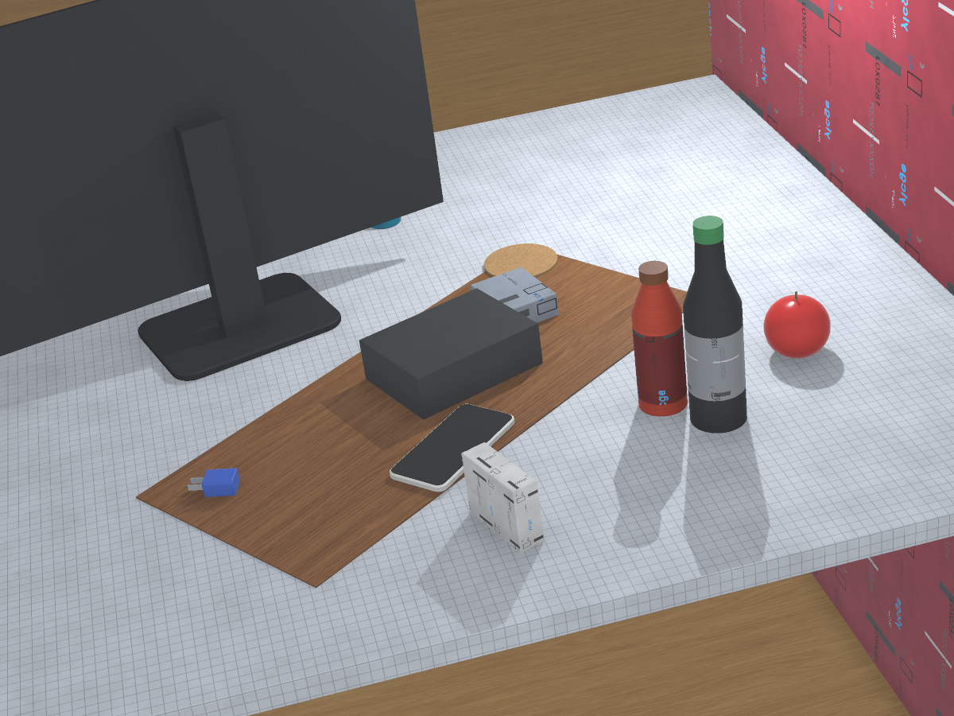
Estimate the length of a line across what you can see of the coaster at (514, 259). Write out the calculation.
Physical size ≈ 9.2 cm
Edge pixels: (486, 259), (556, 260)
Size in pixels = √((556 − 486)² + (260 − 259)²) = 70 px
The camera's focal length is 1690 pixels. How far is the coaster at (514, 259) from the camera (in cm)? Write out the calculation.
Distance = focal length × physical size ÷ size in pixels = 1690 × 9.2 ÷ 70 = 222.1 cm
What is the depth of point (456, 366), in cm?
184.8
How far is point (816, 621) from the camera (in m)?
2.585
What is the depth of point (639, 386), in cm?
180.1
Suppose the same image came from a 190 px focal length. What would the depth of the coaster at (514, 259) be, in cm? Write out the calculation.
Distance = focal length × physical size ÷ size in pixels = 190 × 9.2 ÷ 70 = 25.0 cm
